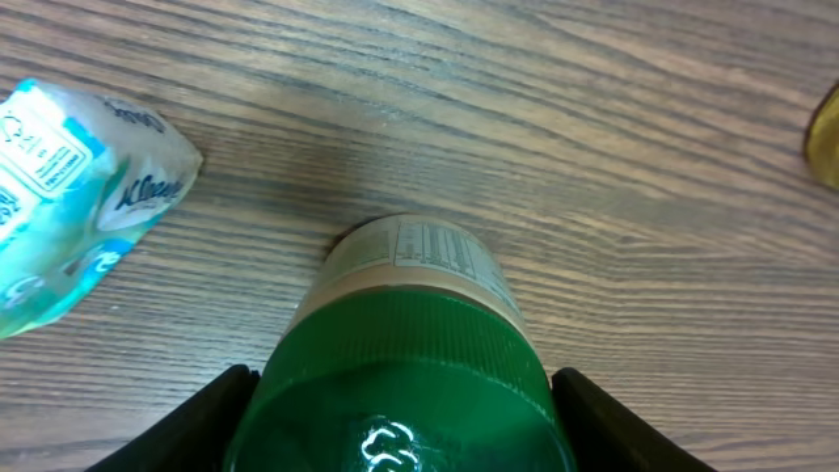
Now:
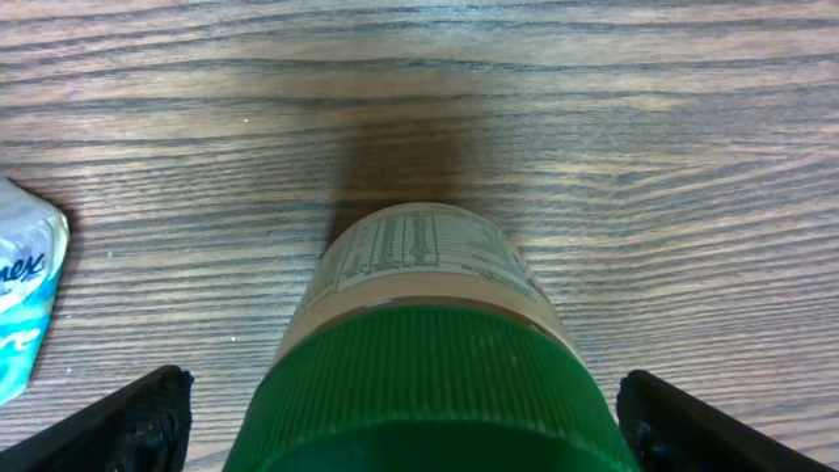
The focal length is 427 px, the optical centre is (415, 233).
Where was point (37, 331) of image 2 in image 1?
[118, 257]
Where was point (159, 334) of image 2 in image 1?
[228, 288]
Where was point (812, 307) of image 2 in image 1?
[715, 360]
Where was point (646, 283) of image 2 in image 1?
[622, 321]
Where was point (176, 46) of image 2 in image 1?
[352, 54]
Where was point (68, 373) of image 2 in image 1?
[113, 310]
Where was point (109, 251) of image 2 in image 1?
[217, 199]
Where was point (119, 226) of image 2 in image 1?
[238, 179]
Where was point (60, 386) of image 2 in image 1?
[96, 323]
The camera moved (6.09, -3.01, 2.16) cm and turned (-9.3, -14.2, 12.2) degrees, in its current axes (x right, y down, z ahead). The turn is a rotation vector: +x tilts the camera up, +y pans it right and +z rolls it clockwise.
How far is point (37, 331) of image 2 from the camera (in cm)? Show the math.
In image 1: (118, 257)
Lens distortion: small
Without the rotation = (118, 257) rotated by (9.3, 14.2, -12.2) degrees = (258, 233)
Disparity in x = 258 − 37 = 221 px
Pixels from centre = 258 − 415 = -157 px
Depth = (focal length × move right − pixels from centre × move ahead) / disparity = (427 × 6.09 − (-157) × 2.16) / 221 = (2600.43 − (-339.12)) / 221 = 2939.55 / 221 = 13.3 cm
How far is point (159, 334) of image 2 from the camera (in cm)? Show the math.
In image 1: (228, 288)
Lens distortion: small
Without the rotation = (228, 288) rotated by (9.3, 14.2, -12.2) degrees = (352, 242)
Disparity in x = 352 − 159 = 193 px
Pixels from centre = 352 − 415 = -63 px
Depth = (focal length × move right − pixels from centre × move ahead) / disparity = (427 × 6.09 − (-63) × 2.16) / 193 = (2600.43 − (-136.08)) / 193 = 2736.51 / 193 = 14.2 cm
